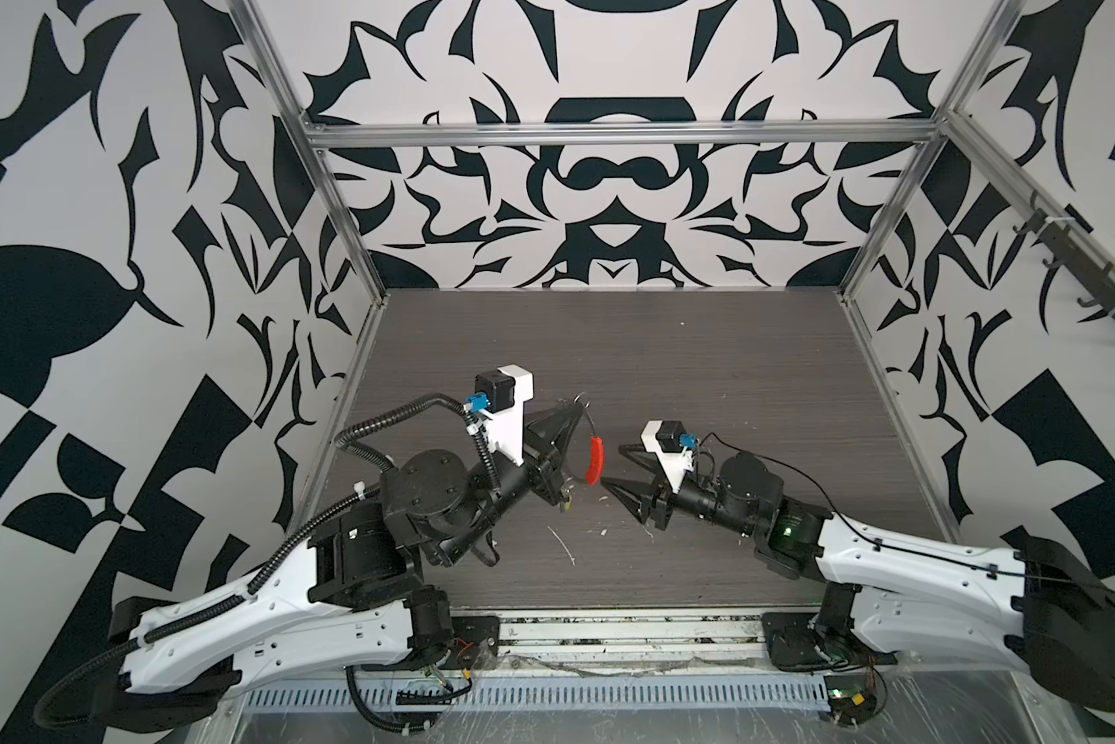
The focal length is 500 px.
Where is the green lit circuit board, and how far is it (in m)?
(851, 699), 0.710 m
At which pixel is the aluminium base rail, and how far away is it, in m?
(533, 638), 0.763 m
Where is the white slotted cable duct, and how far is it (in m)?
(655, 689), 0.719 m
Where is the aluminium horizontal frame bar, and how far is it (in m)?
(668, 132), 0.932 m
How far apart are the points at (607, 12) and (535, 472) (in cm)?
75.0
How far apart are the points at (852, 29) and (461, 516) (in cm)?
95.9
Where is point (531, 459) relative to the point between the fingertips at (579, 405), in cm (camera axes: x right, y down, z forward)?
-4.3, 4.0, -9.0
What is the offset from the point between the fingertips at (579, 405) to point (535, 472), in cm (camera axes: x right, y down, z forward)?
-4.0, 5.3, -8.5
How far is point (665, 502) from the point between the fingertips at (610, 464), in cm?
11.2
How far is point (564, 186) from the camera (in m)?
1.065
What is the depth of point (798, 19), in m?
0.821
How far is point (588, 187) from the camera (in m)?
1.063
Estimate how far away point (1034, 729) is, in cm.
69.0
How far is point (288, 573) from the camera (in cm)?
43.2
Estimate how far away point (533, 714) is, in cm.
69.5
